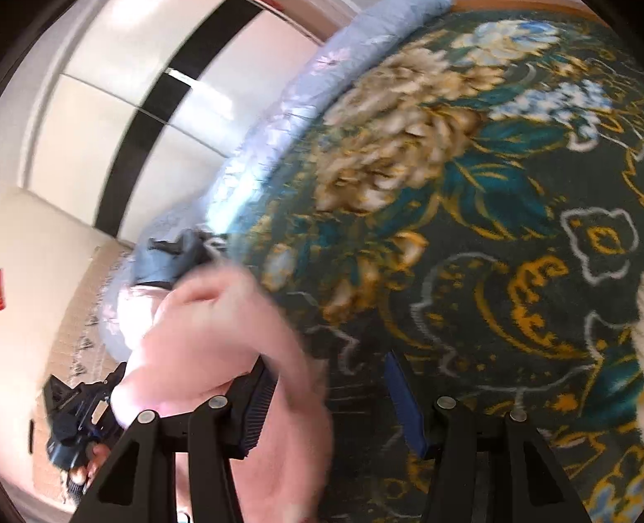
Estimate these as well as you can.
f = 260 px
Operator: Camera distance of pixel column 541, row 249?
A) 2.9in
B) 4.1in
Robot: B
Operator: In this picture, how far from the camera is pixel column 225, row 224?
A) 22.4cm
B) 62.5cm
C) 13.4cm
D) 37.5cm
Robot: B
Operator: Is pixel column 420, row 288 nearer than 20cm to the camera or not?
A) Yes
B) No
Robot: A
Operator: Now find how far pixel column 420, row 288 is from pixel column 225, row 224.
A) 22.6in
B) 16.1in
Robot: A
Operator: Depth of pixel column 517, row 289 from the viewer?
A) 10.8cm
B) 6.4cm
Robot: A
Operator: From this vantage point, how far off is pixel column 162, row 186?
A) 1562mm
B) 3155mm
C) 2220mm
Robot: A
